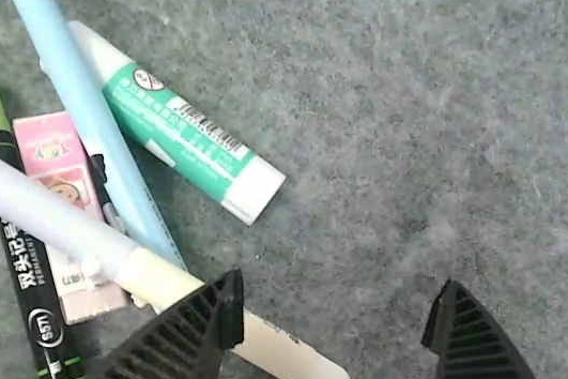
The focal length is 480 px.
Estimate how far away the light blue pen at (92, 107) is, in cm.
13.5
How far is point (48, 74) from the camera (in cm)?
14.3
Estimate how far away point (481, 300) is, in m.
0.17
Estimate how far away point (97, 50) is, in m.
0.15
